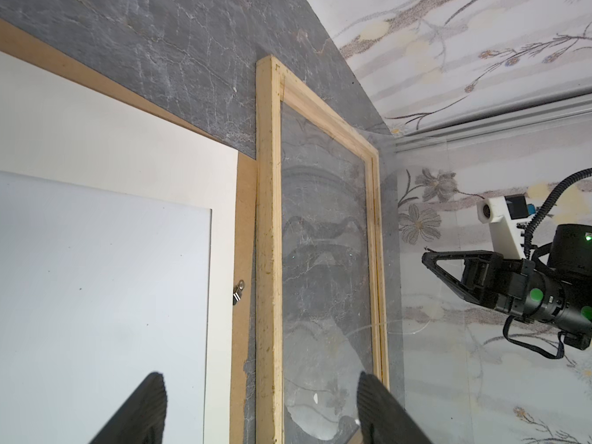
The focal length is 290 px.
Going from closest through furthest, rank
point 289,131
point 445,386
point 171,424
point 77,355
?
point 77,355, point 171,424, point 289,131, point 445,386

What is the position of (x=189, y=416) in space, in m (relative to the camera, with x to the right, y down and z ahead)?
(-0.072, 0.122, 0.192)

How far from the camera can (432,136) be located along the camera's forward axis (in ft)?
2.686

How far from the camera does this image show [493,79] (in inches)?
25.47

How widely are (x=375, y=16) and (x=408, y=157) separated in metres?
0.443

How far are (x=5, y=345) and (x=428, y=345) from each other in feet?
2.688

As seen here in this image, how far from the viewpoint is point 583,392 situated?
2.055 ft

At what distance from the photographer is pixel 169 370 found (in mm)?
181

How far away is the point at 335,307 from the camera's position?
41.0 centimetres

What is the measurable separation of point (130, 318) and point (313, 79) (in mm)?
354

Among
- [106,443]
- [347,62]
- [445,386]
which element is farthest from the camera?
[445,386]

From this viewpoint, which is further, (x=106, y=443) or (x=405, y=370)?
(x=405, y=370)

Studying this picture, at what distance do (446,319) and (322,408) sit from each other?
51.2 cm

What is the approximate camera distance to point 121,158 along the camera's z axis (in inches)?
6.39

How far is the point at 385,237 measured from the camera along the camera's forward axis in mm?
643

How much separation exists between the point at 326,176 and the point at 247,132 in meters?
0.170

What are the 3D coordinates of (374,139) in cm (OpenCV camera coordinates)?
(15.8, -16.0, 62.7)

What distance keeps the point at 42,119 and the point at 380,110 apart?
0.709 metres

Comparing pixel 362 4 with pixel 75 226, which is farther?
pixel 362 4

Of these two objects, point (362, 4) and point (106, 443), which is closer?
point (106, 443)

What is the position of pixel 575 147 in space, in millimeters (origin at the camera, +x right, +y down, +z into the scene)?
(585, -149, 688)

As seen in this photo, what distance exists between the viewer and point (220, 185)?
0.756 ft

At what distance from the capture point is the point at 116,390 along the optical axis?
152 millimetres
